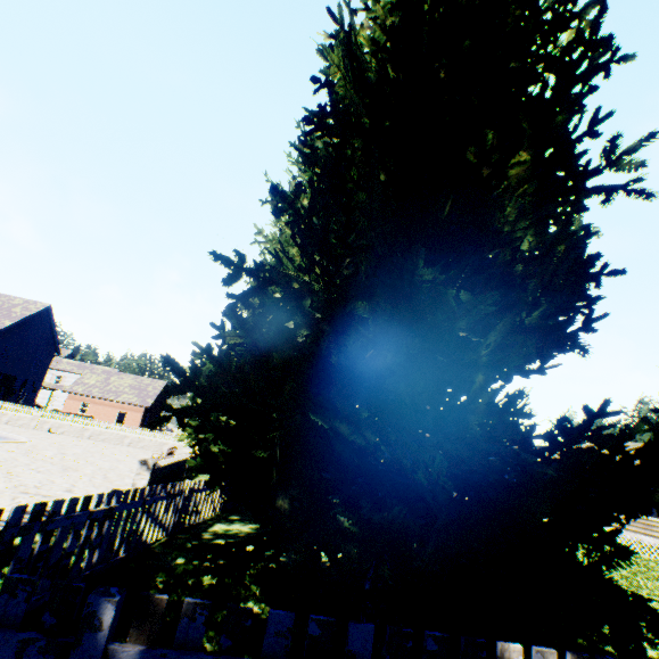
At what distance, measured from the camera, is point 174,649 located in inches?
64.3

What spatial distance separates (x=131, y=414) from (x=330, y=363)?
179 ft

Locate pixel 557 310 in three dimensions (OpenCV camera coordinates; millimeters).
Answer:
(1700, -140, 2773)

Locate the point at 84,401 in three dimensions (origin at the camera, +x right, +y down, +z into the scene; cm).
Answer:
(-3353, 990, 4881)

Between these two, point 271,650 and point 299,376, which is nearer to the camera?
point 271,650

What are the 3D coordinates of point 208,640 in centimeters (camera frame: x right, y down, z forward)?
(-133, 344, 392)

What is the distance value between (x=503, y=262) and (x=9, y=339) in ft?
143

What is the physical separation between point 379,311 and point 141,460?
10.2 meters

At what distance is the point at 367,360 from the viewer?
350 centimetres

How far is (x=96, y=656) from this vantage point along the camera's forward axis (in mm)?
1503

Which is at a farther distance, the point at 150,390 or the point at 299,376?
the point at 150,390

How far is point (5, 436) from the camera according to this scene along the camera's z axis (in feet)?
58.9

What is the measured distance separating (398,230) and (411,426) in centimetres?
251

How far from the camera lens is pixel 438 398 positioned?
3.16m

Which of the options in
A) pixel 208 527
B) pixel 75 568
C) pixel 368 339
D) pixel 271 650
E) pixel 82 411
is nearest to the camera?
pixel 271 650

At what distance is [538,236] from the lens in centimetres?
340

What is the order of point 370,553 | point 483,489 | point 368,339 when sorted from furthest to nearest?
point 483,489 → point 368,339 → point 370,553

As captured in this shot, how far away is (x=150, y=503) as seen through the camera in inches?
245

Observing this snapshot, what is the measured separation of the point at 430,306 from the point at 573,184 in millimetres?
1803

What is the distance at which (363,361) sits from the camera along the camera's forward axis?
3.44m

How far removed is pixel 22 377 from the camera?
36.1m

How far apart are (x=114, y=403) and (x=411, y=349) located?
56.3 metres
